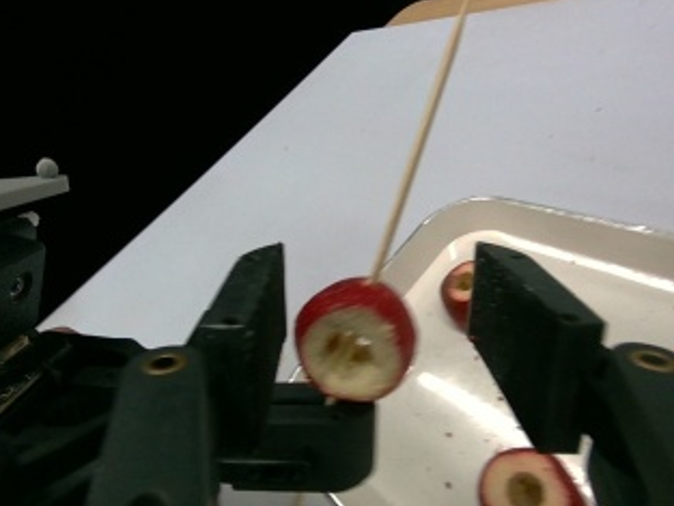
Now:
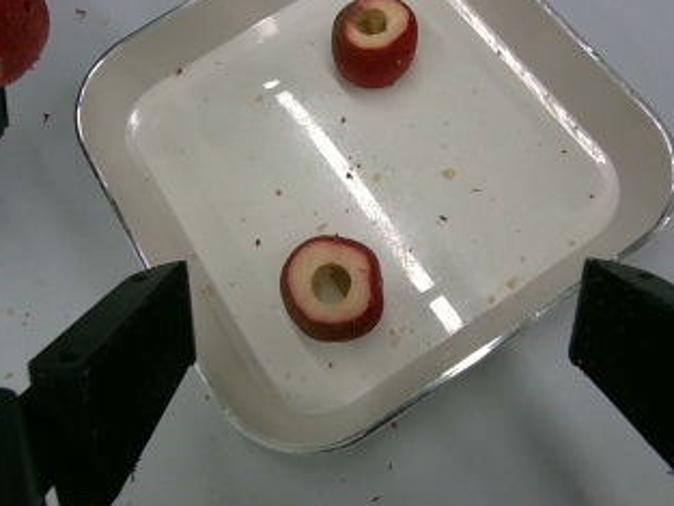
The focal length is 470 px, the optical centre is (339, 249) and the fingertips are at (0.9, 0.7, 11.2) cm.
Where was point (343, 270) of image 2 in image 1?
[530, 477]
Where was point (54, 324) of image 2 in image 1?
out of view
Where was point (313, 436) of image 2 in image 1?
out of view
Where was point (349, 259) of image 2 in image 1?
[531, 463]
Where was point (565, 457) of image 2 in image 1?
out of view
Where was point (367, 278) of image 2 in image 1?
[555, 475]
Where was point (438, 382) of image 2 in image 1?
out of view
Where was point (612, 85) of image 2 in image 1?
out of view
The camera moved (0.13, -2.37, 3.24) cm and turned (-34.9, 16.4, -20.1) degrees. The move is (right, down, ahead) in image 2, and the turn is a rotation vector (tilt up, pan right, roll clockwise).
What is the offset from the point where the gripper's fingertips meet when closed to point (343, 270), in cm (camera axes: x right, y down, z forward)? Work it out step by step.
Same point in image 1: (530, 477)
Lens distortion: small
With the camera's turn undone = (530, 477) rotated by (34.9, -16.4, 20.1) degrees = (345, 196)
Disparity in y = 196 - 270 = -74 px
Pixels from centre = 196 - 249 = -53 px
Depth = (focal length * move down - pixels from centre * move ahead) / disparity = (470 * (-2.37) - (-53) * 3.24) / (-74) = (-1113.9 - (-171.72)) / (-74) = -942.18 / (-74) = 12.7 cm
Right of the camera = (x - centre x) * depth / focal length = (343 - 339) * 12.7 / 470 = 0.1 cm
Down from the camera = (y - centre y) * depth / focal length = (270 - 249) * 12.7 / 470 = 0.6 cm
Offset = (right, down, depth) - fingertips = (0.1, 0.6, 12.7) - (0.9, 0.7, 11.2) = (-0.8, -0.1, 1.5) cm
Would closing now pinch that exact spot? maybe
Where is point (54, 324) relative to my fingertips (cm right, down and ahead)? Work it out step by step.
Same point in image 1: out of view, so can't triangulate
Depth by eye ~ 15.5 cm
Right of the camera = (x - centre x) * depth / focal length = (54 - 339) * 15.5 / 470 = -9.4 cm
Down from the camera = (y - centre y) * depth / focal length = (324 - 249) * 15.5 / 470 = 2.5 cm
Offset = (right, down, depth) - fingertips = (-9.4, 2.5, 15.5) - (0.9, 0.7, 11.2) = (-10.3, 1.8, 4.3) cm
Would closing now pinch that exact spot? no
